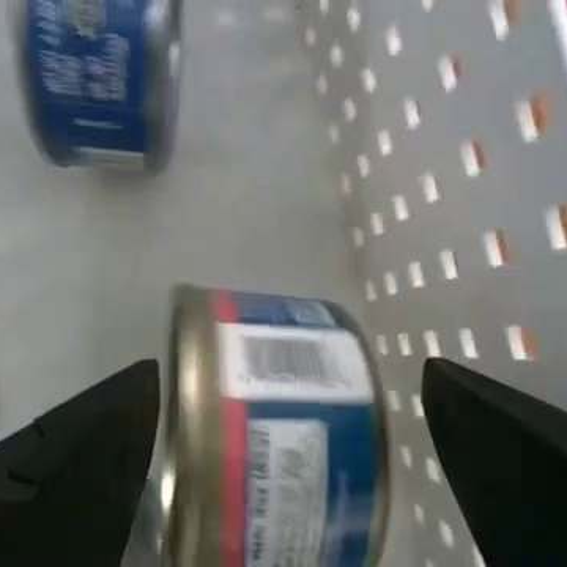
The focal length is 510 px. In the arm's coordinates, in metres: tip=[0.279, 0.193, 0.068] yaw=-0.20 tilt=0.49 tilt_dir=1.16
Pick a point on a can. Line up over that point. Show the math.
Can: at (273, 465)
Spot straight below the gripper: (295, 377)
Error right in the picture ≈ -0.007 m
Error up in the picture ≈ -0.017 m
Picture right, in the arm's axes = (cos(yaw), sin(yaw)) = (cos(-0.20), sin(-0.20)) = (0.980, -0.199)
Picture up, in the arm's axes = (-sin(yaw), cos(yaw)) = (0.199, 0.980)
Move = error right × picture right + error up × picture up = -0.007 × (0.980, -0.199) + (-0.017) × (0.199, 0.980) = (-0.010, -0.015) m
New position = tip + move = (0.279, 0.193) + (-0.010, -0.015) = (0.269, 0.178) m
Length of the move = √((-0.010)² + (-0.015)²) = 0.018 m
Lined up already (within 0.02 m)? 0.018 < 0.02, so yes
